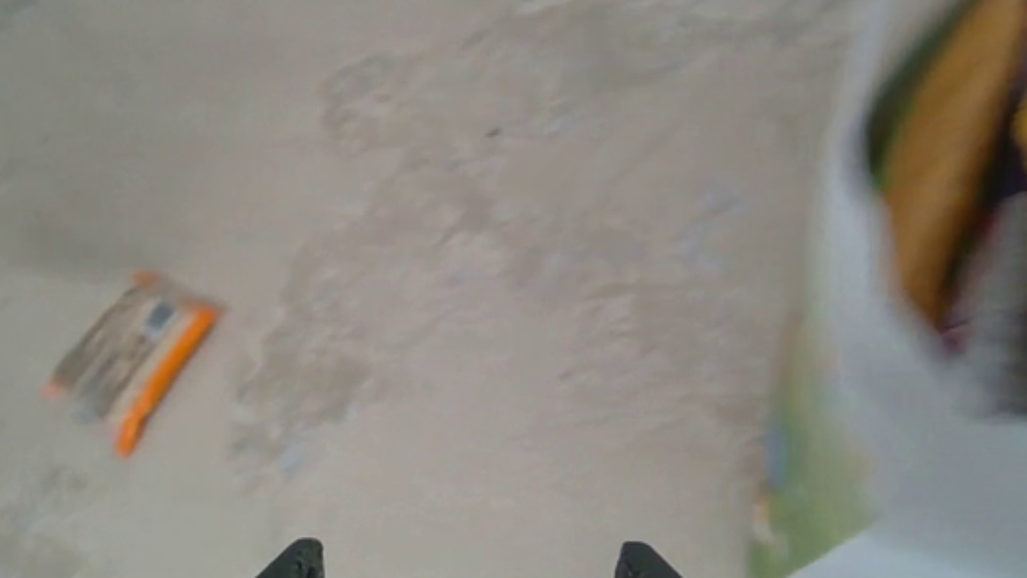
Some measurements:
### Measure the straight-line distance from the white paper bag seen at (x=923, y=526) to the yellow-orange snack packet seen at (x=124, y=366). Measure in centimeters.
44 cm.

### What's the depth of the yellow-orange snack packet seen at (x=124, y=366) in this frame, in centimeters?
47 cm.

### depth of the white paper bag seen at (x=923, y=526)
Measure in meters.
0.15 m.

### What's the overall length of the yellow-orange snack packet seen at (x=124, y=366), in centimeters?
10 cm.

